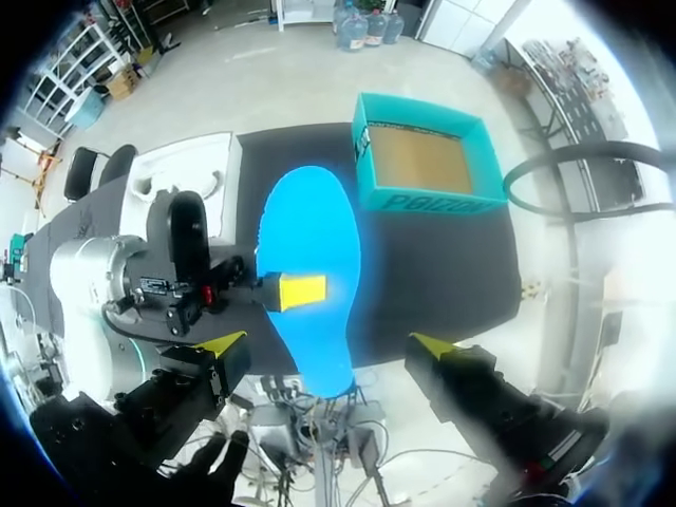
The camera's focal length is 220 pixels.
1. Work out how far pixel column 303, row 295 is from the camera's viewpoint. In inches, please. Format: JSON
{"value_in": 6.8}
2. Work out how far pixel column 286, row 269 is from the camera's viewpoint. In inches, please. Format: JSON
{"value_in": 7.1}
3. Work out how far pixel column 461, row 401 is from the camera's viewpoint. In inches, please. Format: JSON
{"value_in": 2.1}
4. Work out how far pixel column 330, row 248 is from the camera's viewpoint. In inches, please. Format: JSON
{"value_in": 7.1}
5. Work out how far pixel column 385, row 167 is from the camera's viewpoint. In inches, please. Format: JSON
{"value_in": 23.3}
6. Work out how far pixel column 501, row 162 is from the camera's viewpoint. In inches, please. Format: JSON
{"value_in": 59.9}
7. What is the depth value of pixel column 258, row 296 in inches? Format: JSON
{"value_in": 6.4}
